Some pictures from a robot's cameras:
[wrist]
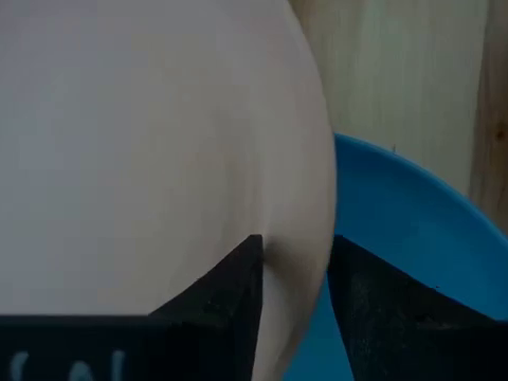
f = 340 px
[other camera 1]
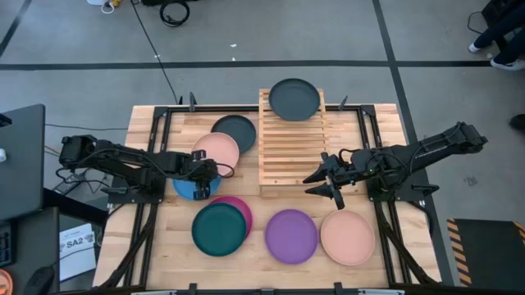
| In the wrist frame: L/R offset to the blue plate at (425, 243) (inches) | 2 right |
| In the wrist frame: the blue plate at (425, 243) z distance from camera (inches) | 5 |
